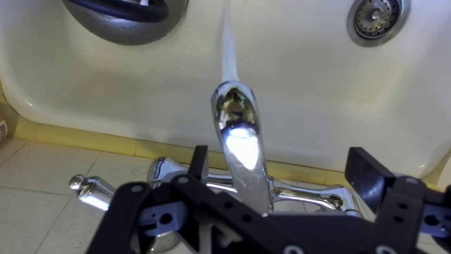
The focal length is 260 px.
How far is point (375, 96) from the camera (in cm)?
55.3
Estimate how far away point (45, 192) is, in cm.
33.6
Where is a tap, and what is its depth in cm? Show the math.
Pixel: (234, 102)
Edge pixels: (223, 151), (263, 144)
Size in the image = sqrt((263 - 223)^2 + (151 - 144)^2) = 41 px
Actual size ≈ 2.6 cm
Distance = focal length * actual size / size in the image = 260 * 2.6 / 41 = 16.5 cm
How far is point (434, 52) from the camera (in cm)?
47.4
